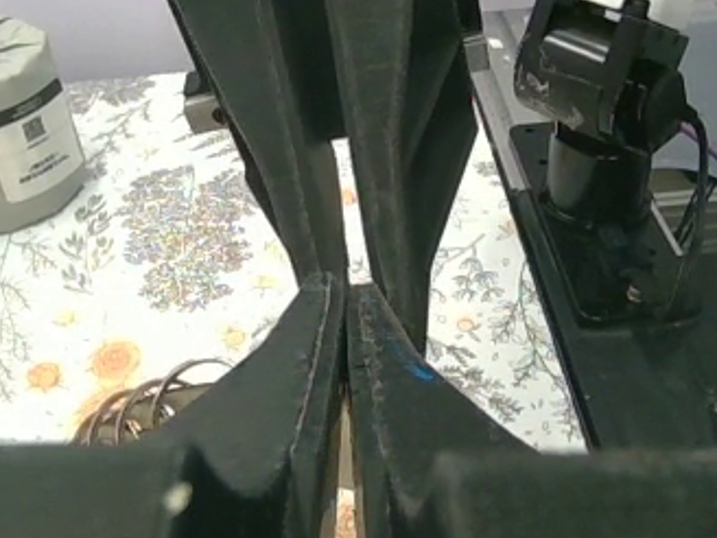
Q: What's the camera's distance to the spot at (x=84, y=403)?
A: About 46.2 cm from the camera.
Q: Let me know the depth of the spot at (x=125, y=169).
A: Approximately 62.3 cm.
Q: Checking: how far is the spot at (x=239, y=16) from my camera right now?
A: Estimated at 15.8 cm.
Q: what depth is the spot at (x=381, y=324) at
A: Roughly 11.7 cm.
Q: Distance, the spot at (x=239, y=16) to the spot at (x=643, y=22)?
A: Best guess: 32.2 cm.
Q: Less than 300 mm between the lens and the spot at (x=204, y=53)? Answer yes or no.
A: yes
